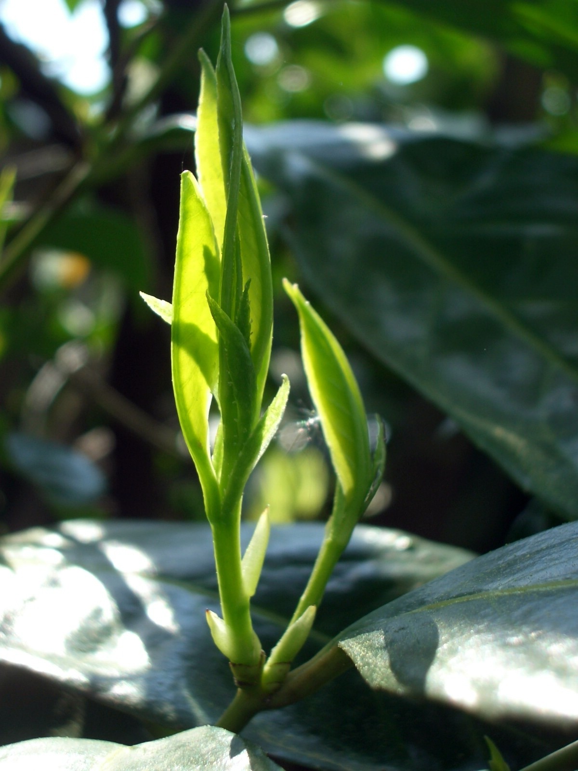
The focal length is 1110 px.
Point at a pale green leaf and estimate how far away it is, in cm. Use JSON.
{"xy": [244, 204], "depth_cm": 17.4}
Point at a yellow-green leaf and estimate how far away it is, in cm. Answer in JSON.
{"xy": [194, 326], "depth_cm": 17.6}
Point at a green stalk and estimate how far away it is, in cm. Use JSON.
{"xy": [234, 590], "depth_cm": 17.8}
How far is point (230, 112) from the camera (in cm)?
17.1
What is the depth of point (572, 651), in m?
0.143
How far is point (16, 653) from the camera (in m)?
0.207
